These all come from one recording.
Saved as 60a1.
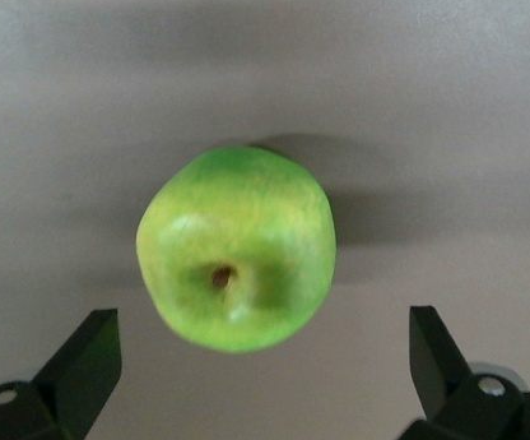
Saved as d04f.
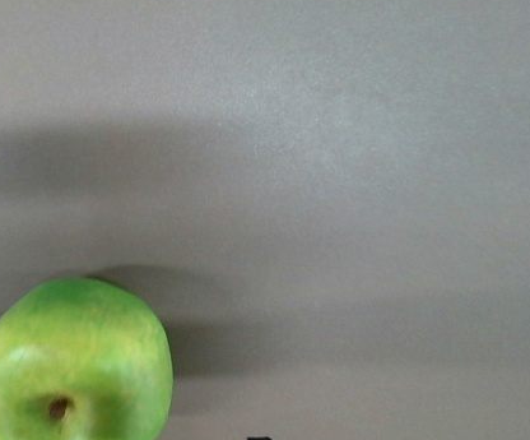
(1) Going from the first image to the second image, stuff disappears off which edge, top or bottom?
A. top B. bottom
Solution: B.
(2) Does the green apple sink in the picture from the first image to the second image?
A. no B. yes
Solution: B.
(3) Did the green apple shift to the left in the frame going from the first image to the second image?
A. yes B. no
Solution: A.
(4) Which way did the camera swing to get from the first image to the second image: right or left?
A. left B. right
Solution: B.
